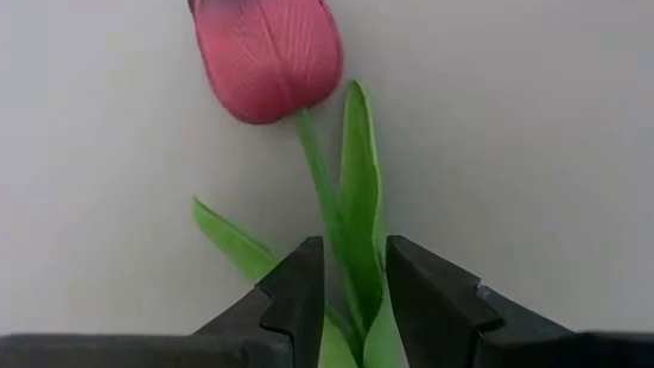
Query: How much distance lies between the surface at (373,266) and the surface at (322,259), point to point, in inches? Number only.
Result: 1.0
Query: is the surface at (275,75) behind the surface at (164,64) depth-wise
Result: No
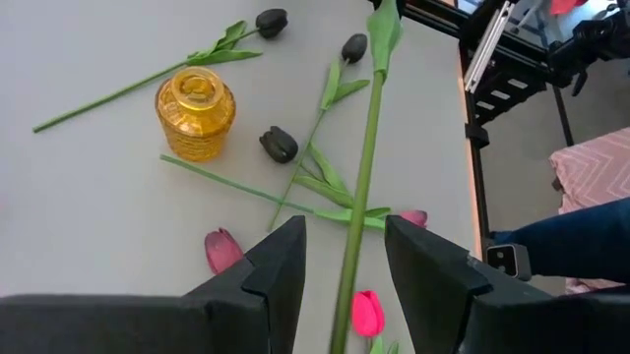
Query: How much distance lies between the surface at (570,154) and the surface at (487,277), point to point, in inches? Number only.
Result: 99.2
Query: is the surface at (595,89) behind the surface at (570,154) depth-wise
Result: Yes
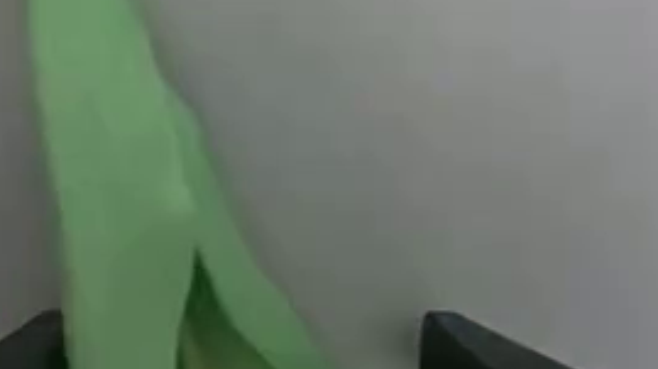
Query: How much distance lies between the surface at (96,323) and the surface at (116,3), point to point, in inches? Number only.
Result: 1.4
